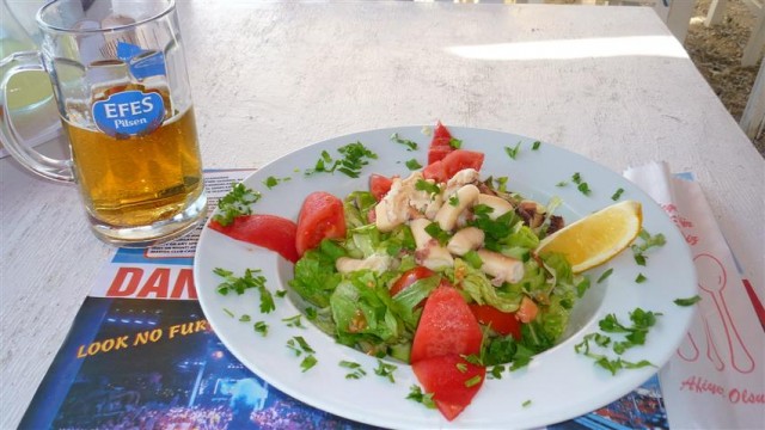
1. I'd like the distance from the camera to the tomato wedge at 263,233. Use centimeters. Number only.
59.5
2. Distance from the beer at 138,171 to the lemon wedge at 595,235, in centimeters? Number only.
26.8
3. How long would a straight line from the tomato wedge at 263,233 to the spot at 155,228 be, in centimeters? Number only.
7.3
